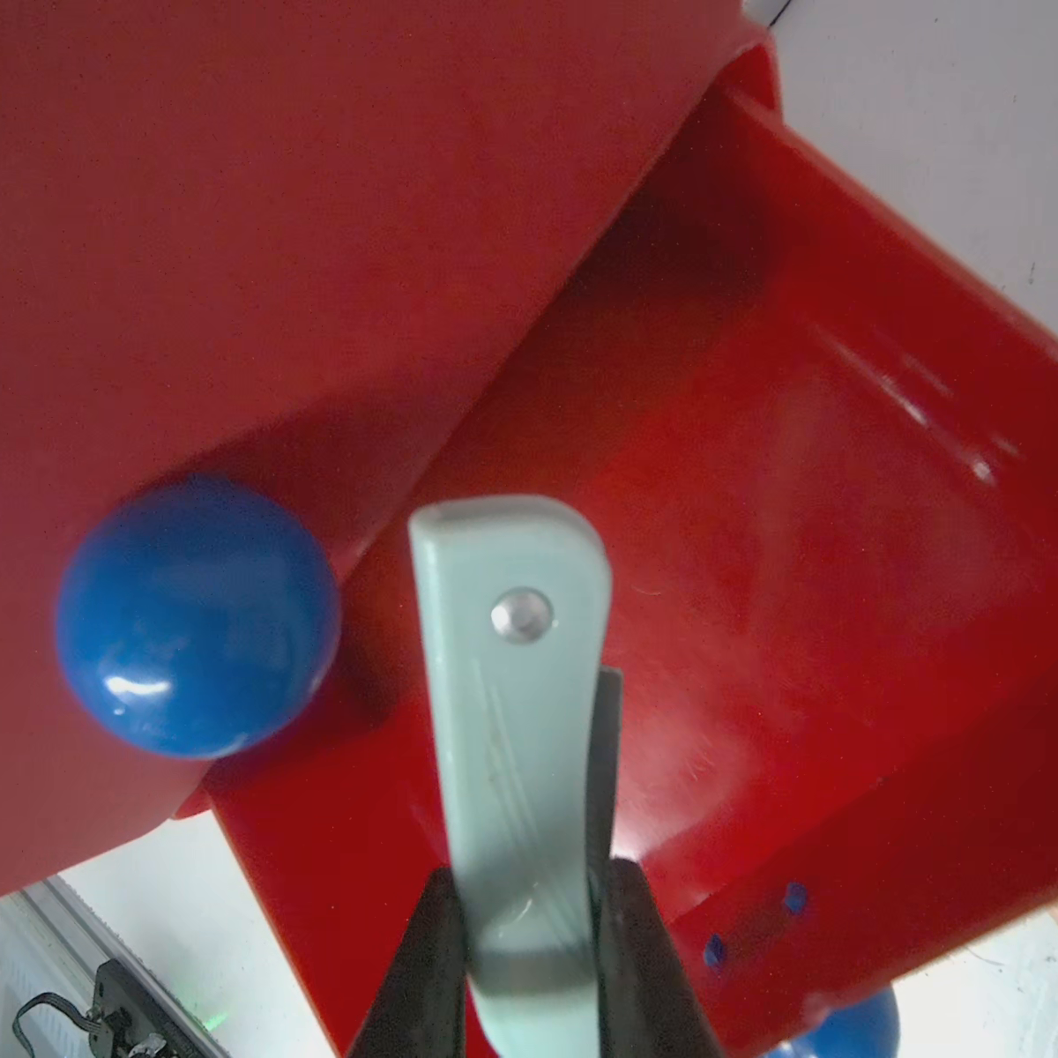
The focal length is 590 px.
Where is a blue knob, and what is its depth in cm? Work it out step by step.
Position in the image: (197, 622)
Endpoints: (101, 524), (293, 716)
Span in pixels = √((293 - 101)² + (716 - 524)²) = 272 px
True span ≈ 3.1 cm
Distance from the camera = focal length · true span / span in pixels = 590 · 3.1 / 272 = 6.7 cm
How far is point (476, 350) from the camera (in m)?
0.098
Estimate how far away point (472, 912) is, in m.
0.079
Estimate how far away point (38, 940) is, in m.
0.502
